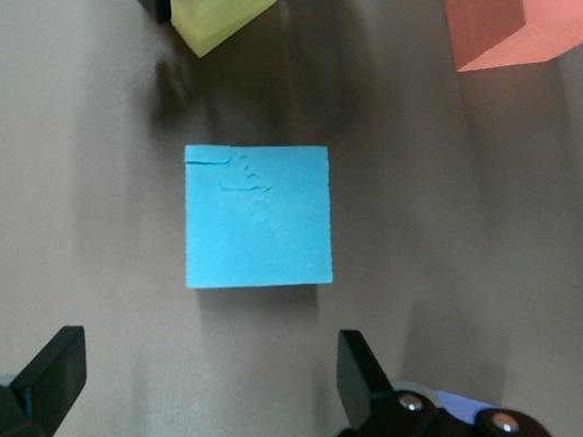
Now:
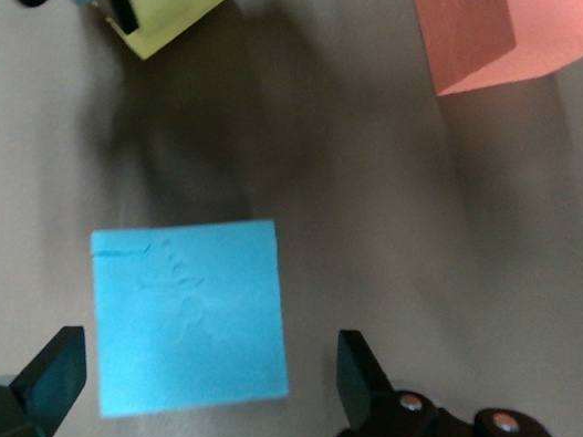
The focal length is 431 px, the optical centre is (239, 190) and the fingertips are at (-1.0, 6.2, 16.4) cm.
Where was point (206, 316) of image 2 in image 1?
[271, 216]
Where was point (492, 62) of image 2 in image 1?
[505, 40]
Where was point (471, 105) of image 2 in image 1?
[486, 84]
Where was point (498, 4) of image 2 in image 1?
out of view
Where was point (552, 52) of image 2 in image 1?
[556, 34]
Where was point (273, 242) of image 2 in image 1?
[326, 163]
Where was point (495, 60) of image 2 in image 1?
[507, 37]
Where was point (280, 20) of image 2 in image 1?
[331, 1]
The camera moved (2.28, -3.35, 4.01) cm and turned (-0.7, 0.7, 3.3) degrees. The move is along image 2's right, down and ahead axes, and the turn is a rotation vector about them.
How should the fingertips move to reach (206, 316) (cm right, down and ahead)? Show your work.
In image 1: (271, 216)
Lens distortion: small
Without the rotation = (271, 216) rotated by (0.7, -0.7, -3.3) degrees = (267, 209)
Disparity in y = 209 − 316 = -107 px
Pixels from centre = 209 − 190 = 19 px
Depth = (focal length × move down − pixels from centre × move ahead) ÷ disparity = (431 × (-3.35) − 19 × 4.01) ÷ (-107) = (-1443.85 − 76.19) ÷ (-107) = -1520.04 ÷ (-107) = 14.2 cm
Right of the camera = (x − centre x) × depth ÷ focal length = (206 − 239) × 14.2 ÷ 431 = -1.1 cm
Down from the camera = (y − centre y) × depth ÷ focal length = (316 − 190) × 14.2 ÷ 431 = 4.2 cm
From the fingertips = (right, down, depth) − fingertips = (-1.1, 4.2, 14.2) − (-1.0, 6.2, 16.4) = (-0.1, -2.0, -2.2) cm
Would the fingertips close on that exact spot? no
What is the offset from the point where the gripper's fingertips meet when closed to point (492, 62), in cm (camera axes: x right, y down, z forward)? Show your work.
In image 1: (505, 40)
Lens distortion: small
Without the rotation = (505, 40) rotated by (0.7, -0.7, -3.3) degrees = (490, 20)
Disparity in y = 20 − 62 = -42 px
Pixels from centre = 20 − 190 = -170 px
Depth = (focal length × move down − pixels from centre × move ahead) ÷ disparity = (431 × (-3.35) − (-170) × 4.01) ÷ (-42) = (-1443.85 − (-681.7)) ÷ (-42) = -762.15 ÷ (-42) = 18.1 cm
Right of the camera = (x − centre x) × depth ÷ focal length = (492 − 239) × 18.1 ÷ 431 = 10.6 cm
Down from the camera = (y − centre y) × depth ÷ focal length = (62 − 190) × 18.1 ÷ 431 = -5.4 cm
From the fingertips = (right, down, depth) − fingertips = (10.6, -5.4, 18.1) − (-1.0, 6.2, 16.4) = (11.6, -11.6, 1.7) cm
Would the fingertips close on that exact spot? no
